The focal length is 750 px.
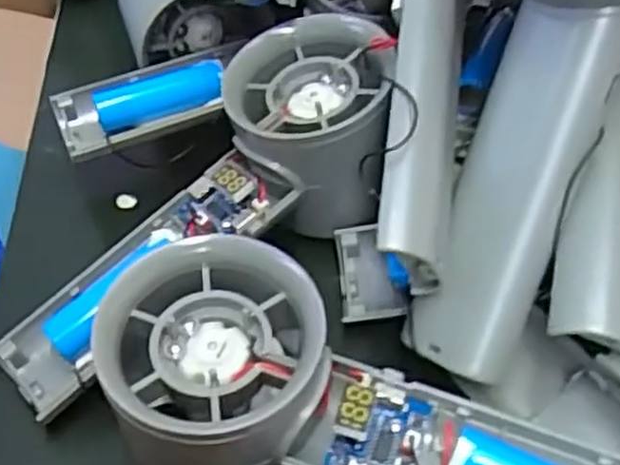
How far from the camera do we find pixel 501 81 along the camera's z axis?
0.22 meters

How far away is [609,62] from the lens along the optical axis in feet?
0.66

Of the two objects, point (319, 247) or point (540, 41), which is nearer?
point (540, 41)

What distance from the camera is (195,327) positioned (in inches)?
7.87

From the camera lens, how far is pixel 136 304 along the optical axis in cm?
19.7

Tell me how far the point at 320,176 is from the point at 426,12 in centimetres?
5.9

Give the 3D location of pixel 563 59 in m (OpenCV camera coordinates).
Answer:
(0.068, -0.047, 0.206)

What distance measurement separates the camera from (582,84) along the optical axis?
20.4 cm

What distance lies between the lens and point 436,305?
218 mm

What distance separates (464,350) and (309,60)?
0.361 ft

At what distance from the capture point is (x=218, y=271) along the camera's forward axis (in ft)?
0.68

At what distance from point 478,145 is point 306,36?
0.08 metres

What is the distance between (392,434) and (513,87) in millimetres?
101

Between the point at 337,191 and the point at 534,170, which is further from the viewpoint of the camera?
the point at 337,191

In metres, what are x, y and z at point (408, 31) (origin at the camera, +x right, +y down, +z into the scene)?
(0.029, -0.059, 0.222)

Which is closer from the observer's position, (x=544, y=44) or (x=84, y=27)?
(x=544, y=44)

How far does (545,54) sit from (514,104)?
15 millimetres

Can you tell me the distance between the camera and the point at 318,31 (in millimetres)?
260

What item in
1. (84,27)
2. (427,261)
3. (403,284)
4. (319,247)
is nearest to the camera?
(427,261)

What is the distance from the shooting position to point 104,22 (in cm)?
36.9

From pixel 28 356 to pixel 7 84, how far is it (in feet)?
2.90

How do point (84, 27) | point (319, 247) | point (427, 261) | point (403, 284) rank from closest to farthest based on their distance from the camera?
point (427, 261), point (403, 284), point (319, 247), point (84, 27)

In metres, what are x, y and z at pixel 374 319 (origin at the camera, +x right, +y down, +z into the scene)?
(0.020, 0.027, 0.241)
